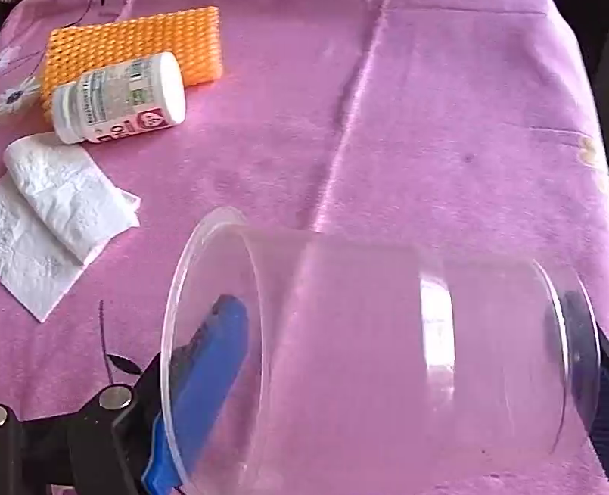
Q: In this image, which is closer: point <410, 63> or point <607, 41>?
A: point <410, 63>
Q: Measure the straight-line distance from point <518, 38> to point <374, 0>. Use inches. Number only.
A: 4.9
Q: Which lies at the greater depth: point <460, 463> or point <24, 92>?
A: point <24, 92>
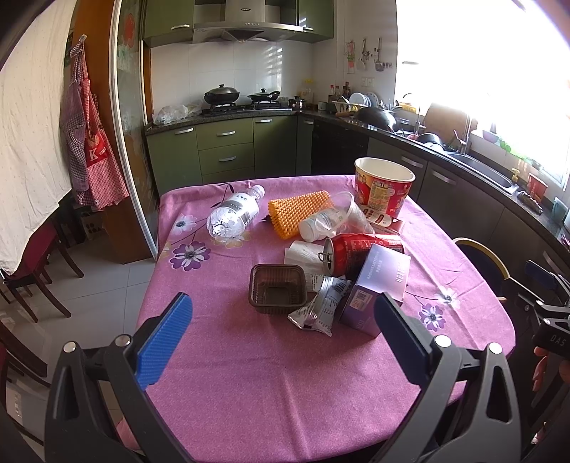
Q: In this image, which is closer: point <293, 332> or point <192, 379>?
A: point <192, 379>
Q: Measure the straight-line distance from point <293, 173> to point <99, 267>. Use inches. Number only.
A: 73.7
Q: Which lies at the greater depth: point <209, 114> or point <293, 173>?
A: point <293, 173>
